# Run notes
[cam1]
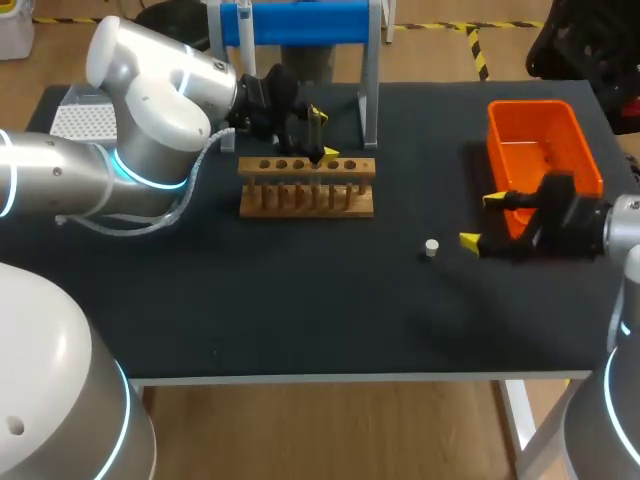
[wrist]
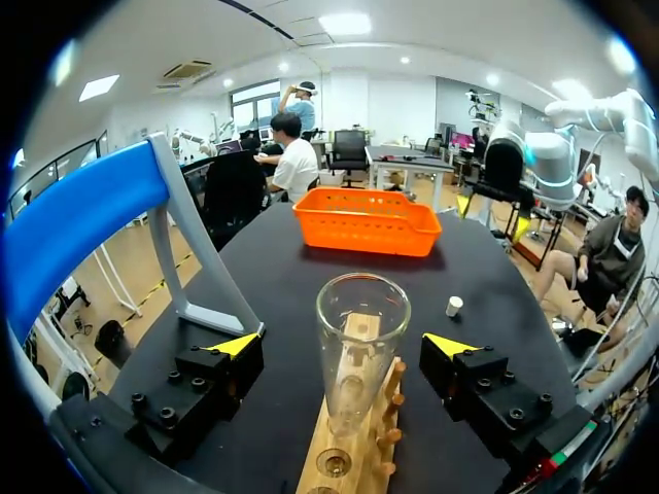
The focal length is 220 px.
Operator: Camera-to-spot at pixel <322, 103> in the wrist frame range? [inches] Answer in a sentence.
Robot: It's 164.3 inches away.
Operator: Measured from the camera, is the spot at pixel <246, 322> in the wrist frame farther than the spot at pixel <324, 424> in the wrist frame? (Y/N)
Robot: Y
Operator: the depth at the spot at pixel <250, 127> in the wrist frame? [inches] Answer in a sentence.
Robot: It's about 188.1 inches away.
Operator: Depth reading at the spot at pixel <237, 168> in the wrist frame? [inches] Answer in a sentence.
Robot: I'd say 35.4 inches.
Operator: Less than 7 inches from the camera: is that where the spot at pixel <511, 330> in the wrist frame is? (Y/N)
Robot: N
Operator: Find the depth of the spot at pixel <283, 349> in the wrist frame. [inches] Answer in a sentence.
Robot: Its depth is about 10.1 inches.
